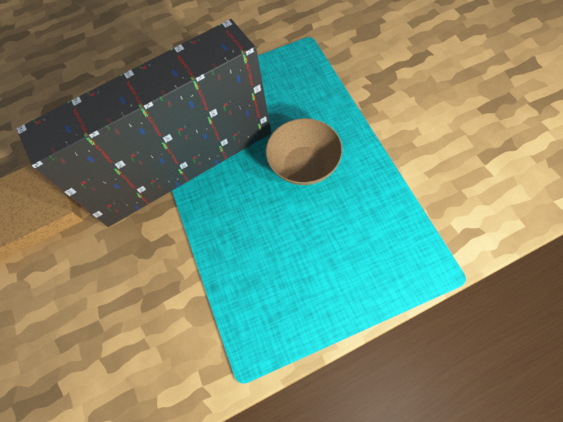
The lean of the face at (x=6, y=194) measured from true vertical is 90°.
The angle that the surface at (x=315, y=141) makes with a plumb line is 38°.
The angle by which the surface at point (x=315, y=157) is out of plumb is 90°.
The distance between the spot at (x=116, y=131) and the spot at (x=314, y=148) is 246 millimeters.
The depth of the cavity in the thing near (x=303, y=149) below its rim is 34 millimeters.
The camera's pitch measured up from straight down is 25°.
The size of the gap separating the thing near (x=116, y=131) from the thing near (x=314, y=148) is 25 millimeters.
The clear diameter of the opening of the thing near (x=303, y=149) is 91 millimeters.
